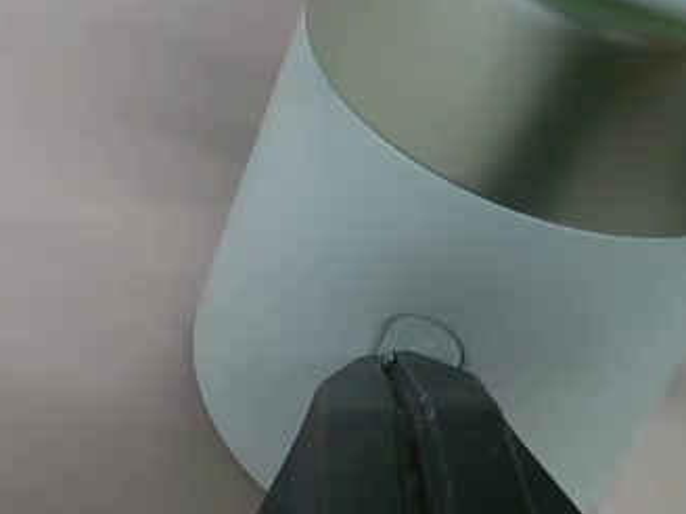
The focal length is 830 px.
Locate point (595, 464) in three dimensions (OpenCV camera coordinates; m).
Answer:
(0.038, 0.032, 0.122)

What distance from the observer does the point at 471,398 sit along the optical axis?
80 mm

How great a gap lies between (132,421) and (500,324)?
2.41 inches

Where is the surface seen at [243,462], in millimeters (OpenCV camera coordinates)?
(-15, 31, 120)

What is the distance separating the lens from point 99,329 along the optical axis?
0.139 m

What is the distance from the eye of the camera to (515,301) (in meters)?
0.098

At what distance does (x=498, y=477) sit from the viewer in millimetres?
67

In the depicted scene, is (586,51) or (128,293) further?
(128,293)

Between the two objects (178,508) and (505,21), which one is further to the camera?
(178,508)

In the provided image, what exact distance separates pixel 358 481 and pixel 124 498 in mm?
63

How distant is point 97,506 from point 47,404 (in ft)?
0.066

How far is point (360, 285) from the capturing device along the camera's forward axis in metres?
0.103

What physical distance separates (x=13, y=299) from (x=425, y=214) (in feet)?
0.261

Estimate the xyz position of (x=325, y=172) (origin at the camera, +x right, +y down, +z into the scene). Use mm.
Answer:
(-2, -10, 104)

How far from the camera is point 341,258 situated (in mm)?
104

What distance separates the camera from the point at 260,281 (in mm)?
114

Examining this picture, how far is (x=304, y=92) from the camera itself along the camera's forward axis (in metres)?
0.110

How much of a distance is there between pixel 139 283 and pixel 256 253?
0.041 meters

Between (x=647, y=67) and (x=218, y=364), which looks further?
(x=218, y=364)

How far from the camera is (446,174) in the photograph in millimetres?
95
